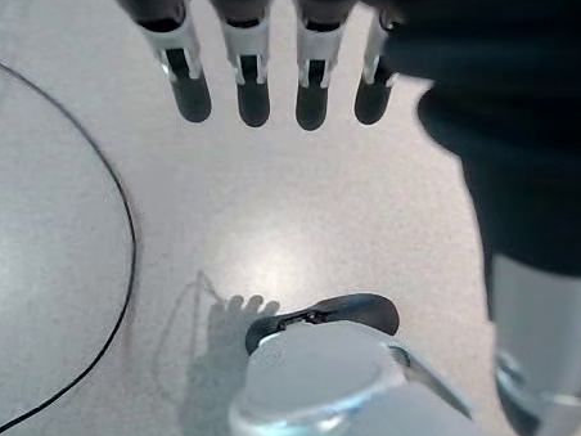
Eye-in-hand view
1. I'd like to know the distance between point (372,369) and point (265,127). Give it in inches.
approximately 16.6 in
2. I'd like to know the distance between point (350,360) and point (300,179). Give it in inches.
approximately 14.2 in
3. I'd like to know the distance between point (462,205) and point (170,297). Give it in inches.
approximately 15.3 in
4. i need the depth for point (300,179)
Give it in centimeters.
approximately 52.8 cm
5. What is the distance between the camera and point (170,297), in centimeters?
approximately 47.1 cm
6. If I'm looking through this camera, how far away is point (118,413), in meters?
approximately 0.432 m
